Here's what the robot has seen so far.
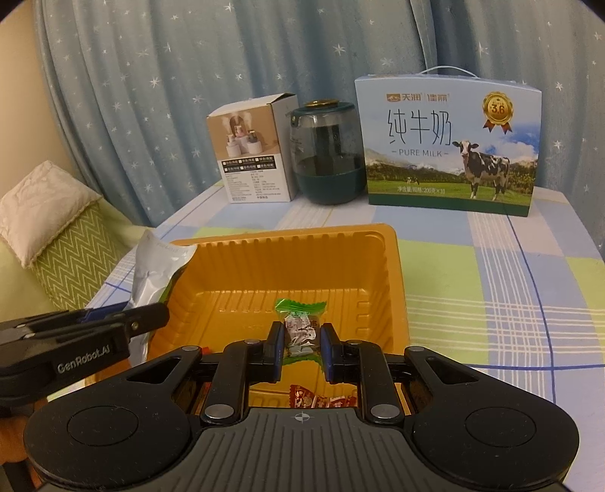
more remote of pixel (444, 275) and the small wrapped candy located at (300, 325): pixel (444, 275)
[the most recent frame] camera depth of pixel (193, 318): 31.7 centimeters
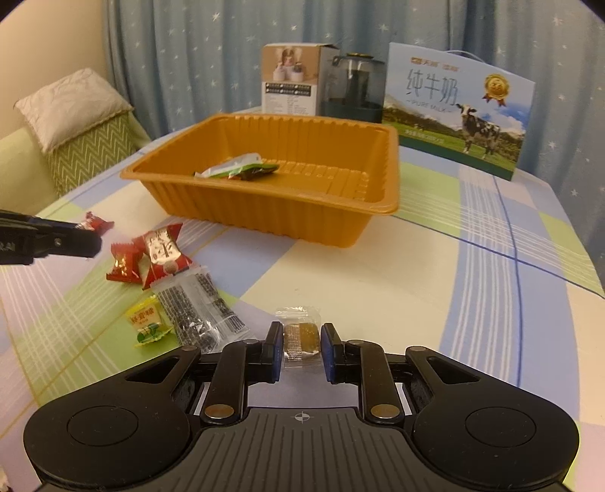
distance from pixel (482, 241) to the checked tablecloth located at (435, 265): 8.6 centimeters
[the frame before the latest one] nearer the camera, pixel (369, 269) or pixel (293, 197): pixel (369, 269)
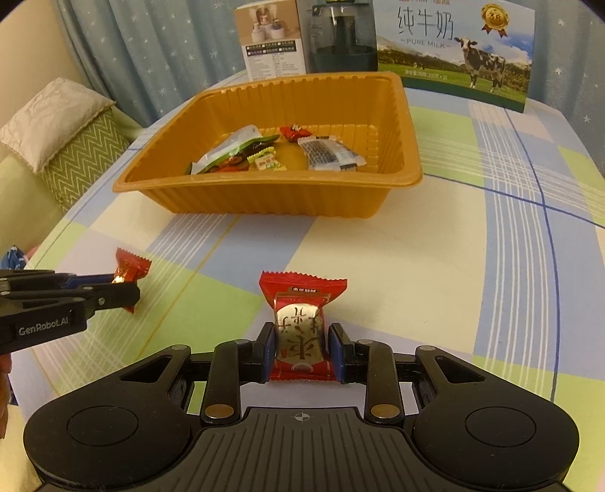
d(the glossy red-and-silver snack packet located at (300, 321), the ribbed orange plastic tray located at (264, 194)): 12.2 centimeters
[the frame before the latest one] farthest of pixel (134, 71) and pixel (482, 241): pixel (134, 71)
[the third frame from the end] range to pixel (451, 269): 30.0 centimeters
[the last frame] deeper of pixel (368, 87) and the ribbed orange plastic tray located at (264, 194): pixel (368, 87)
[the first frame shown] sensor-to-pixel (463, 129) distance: 31.2 centimeters
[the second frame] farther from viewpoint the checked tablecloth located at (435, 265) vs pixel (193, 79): pixel (193, 79)
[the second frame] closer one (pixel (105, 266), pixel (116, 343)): pixel (116, 343)
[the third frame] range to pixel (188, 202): 25.0 centimeters
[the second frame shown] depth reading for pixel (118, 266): 20.7 centimeters
